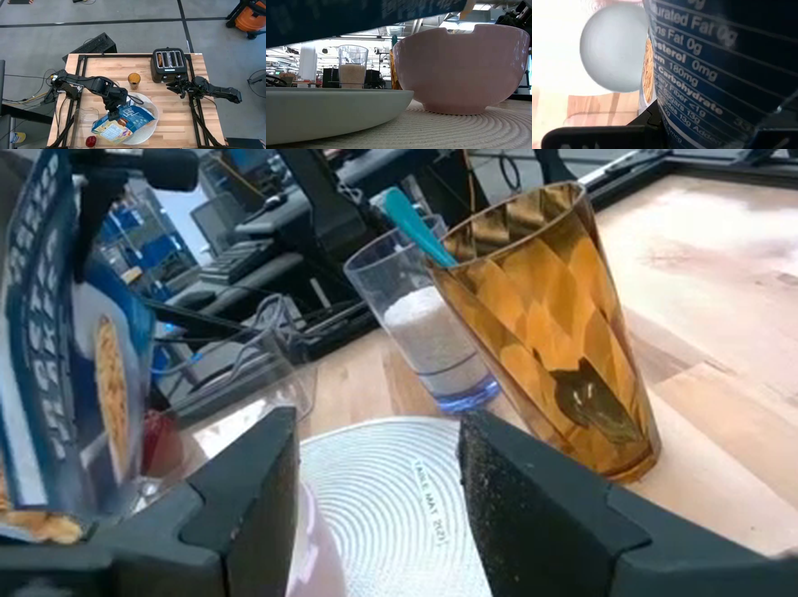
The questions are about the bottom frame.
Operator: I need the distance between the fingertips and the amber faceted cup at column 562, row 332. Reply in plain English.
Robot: roughly 211 mm
